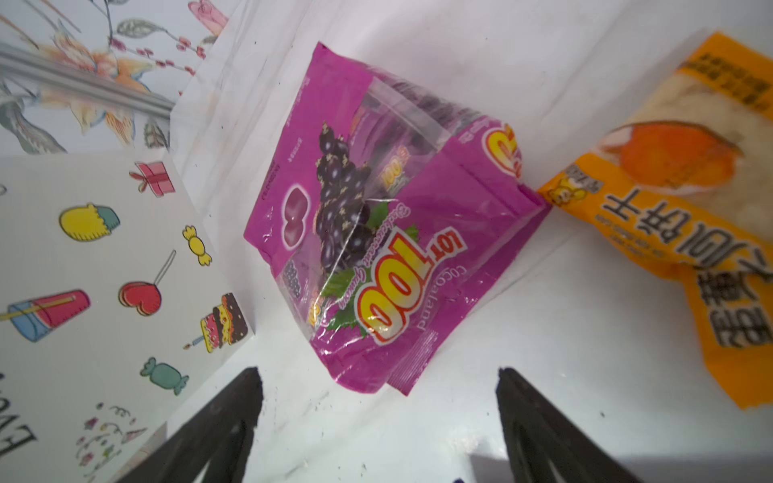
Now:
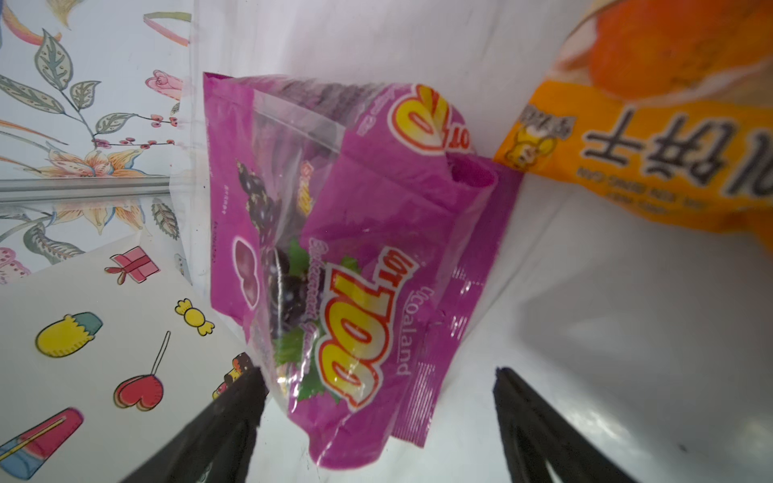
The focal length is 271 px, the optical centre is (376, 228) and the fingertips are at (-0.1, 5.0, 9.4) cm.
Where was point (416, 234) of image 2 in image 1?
[480, 224]
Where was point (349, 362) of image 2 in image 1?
[386, 306]
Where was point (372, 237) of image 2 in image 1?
[445, 216]
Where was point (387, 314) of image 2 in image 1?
[424, 279]
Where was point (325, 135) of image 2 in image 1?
[430, 133]
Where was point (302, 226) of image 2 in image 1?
[384, 192]
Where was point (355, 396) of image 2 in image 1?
[383, 334]
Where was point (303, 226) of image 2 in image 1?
[387, 192]
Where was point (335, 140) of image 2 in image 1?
[438, 140]
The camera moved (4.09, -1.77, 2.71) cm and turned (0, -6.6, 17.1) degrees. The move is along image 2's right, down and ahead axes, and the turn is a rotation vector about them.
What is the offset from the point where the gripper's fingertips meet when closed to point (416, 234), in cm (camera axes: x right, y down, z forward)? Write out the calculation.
In image 1: (480, 224)
Lens distortion: small
Corrected for the turn = (480, 224) rotated by (0, 6.6, -17.1) degrees = (511, 187)
Disparity in x = 511 - 416 = 95 px
Pixels from centre = 511 - 376 = 135 px
Depth = (focal length * move right - pixels from centre * move ahead) / disparity = (271 * 4.09 - 135 * 2.71) / 95 = (1108.39 - 365.85) / 95 = 742.54 / 95 = 7.8 cm
Right of the camera = (x - centre x) * depth / focal length = (416 - 376) * 7.8 / 271 = 1.2 cm
Down from the camera = (y - centre y) * depth / focal length = (234 - 228) * 7.8 / 271 = 0.2 cm
Offset = (right, down, depth) - fingertips = (1.2, 0.2, 7.8) - (-0.1, 5.0, 9.4) = (1.3, -4.8, -1.6) cm
Between the fingers? no
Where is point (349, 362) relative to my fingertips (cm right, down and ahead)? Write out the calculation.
In image 1: (386, 306)
Lens distortion: small
Corrected for the turn = (386, 306) rotated by (0, 6.6, -17.1) degrees = (440, 296)
Disparity in x = 440 - 349 = 91 px
Pixels from centre = 440 - 376 = 64 px
Depth = (focal length * move right - pixels from centre * move ahead) / disparity = (271 * 4.09 - 64 * 2.71) / 91 = (1108.39 - 173.44) / 91 = 934.95 / 91 = 10.3 cm
Right of the camera ≈ -1.0 cm
Down from the camera ≈ 4.8 cm
Offset = (right, down, depth) - fingertips = (-1.0, 4.8, 10.3) - (-0.1, 5.0, 9.4) = (-0.9, -0.2, 0.9) cm
Between the fingers? maybe
